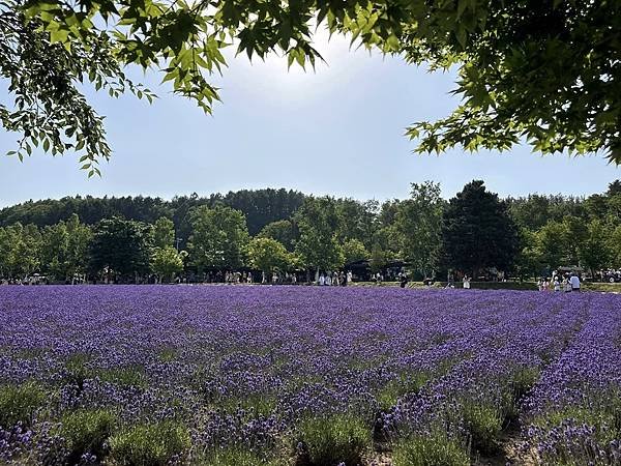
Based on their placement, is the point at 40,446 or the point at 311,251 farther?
the point at 311,251

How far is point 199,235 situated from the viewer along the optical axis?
5775cm

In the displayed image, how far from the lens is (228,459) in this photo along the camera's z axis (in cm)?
330

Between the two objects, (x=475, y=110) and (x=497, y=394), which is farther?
(x=497, y=394)

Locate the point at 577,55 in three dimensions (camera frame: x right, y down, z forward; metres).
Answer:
(1.44, -0.96, 2.64)

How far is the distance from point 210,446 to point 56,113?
317 centimetres

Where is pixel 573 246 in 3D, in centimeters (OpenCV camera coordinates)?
(2506, 133, 4634)

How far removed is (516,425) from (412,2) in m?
4.61

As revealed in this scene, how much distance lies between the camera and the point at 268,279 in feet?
204

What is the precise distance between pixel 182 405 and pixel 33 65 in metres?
3.29

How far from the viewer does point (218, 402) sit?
489 centimetres

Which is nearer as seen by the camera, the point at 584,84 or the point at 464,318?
the point at 584,84

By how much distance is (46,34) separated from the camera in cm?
417

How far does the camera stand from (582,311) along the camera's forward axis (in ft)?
47.5

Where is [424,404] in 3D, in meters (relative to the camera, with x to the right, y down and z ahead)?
(1.03, 1.55, 4.41)

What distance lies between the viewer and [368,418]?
4.52m

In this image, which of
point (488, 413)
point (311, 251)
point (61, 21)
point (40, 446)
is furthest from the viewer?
point (311, 251)

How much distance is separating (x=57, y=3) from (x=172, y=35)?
0.48 m

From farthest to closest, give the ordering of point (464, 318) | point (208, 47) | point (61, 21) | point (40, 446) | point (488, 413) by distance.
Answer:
point (464, 318) → point (488, 413) → point (40, 446) → point (208, 47) → point (61, 21)

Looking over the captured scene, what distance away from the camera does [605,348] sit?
23.9 feet

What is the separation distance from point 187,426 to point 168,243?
63.4 m

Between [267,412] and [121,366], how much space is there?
2171 millimetres

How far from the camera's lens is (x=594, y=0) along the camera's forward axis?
286 cm
